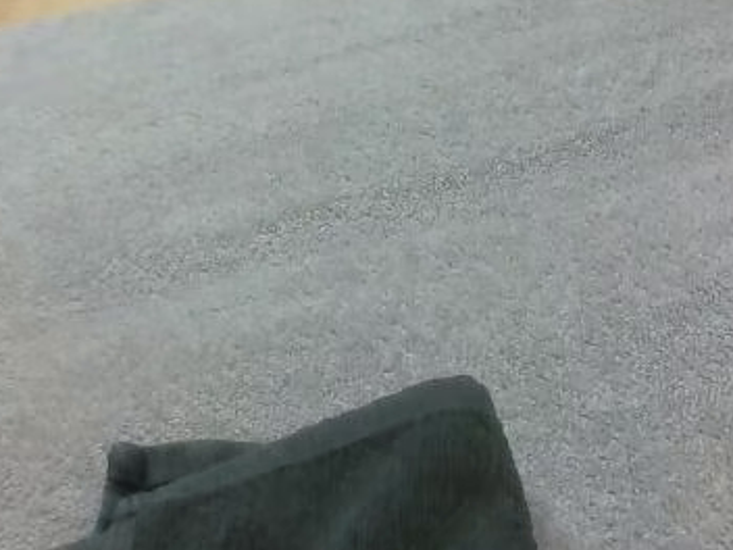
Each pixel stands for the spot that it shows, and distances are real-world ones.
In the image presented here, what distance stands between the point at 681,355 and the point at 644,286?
0.093 ft

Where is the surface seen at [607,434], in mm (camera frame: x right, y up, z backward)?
(62, -41, -322)

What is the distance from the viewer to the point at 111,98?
46.8 cm

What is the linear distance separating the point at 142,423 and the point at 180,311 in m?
0.042

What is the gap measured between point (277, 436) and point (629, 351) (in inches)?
3.87

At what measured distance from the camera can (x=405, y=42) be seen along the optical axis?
18.44 inches

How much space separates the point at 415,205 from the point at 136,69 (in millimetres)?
136

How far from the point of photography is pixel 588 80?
17.07 inches

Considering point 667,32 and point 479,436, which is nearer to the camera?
point 479,436

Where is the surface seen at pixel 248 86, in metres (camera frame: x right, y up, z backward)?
(-0.041, 0.066, -0.460)

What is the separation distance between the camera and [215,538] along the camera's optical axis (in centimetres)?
30.0

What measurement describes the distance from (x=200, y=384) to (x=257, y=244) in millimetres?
57

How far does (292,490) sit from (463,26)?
224 mm

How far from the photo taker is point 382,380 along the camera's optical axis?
0.349 metres

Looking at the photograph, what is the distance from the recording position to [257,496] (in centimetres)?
30.6

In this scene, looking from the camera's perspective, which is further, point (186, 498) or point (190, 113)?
point (190, 113)

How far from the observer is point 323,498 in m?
0.304

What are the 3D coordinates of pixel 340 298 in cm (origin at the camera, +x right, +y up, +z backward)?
(-0.8, -0.7, -37.5)

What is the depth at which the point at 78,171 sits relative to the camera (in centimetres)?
43.9

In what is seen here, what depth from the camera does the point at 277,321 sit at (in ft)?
1.221

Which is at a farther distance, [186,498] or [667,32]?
[667,32]
